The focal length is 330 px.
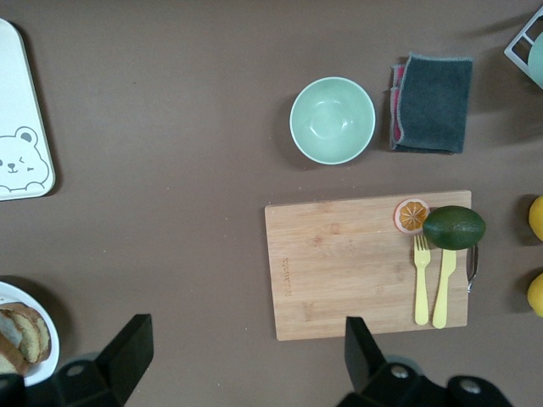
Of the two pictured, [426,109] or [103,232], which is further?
[103,232]

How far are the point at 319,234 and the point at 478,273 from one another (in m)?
0.28

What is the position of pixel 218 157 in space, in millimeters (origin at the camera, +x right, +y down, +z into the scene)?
(-88, -76, 523)

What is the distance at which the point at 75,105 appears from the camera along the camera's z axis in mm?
511

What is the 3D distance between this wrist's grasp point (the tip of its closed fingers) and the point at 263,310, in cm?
42.7

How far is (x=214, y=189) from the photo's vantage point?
1.750 ft

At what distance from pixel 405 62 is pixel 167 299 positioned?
54.8 cm

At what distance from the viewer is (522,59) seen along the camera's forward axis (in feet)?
1.59

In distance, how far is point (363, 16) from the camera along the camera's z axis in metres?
0.48

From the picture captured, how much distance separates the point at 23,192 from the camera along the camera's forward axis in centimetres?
53.2

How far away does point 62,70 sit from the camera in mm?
502

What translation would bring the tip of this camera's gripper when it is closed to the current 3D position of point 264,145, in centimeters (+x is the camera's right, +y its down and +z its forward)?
(-0.4, -15.3, 35.5)

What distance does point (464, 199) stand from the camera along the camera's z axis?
0.52 meters

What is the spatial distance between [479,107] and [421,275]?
0.28 metres

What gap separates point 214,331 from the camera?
0.58 metres

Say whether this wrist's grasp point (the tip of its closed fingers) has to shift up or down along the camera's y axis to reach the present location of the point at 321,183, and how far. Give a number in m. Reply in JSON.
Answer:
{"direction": "up", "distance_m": 0.094}

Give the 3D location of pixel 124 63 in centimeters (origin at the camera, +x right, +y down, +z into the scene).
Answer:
(-22.9, -21.7, 49.8)

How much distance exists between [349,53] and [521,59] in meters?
0.25

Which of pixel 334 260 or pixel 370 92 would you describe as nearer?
pixel 370 92

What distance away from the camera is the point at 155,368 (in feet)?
1.96

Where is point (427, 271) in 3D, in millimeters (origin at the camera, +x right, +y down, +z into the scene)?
(252, 110, 537)

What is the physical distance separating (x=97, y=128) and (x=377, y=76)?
0.44m

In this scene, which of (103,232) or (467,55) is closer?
(467,55)

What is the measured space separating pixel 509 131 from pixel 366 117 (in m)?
0.24

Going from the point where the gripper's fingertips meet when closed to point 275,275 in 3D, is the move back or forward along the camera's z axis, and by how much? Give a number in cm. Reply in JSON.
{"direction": "forward", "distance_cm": 38.2}
